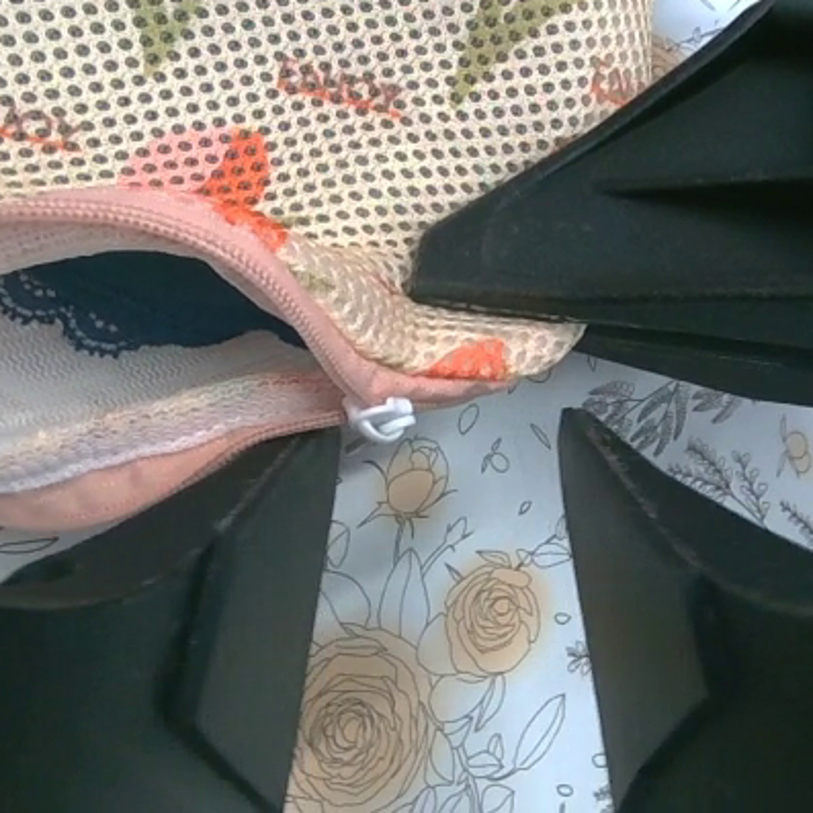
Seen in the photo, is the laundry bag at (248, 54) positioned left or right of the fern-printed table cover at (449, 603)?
left
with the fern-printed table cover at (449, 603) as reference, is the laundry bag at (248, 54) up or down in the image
up
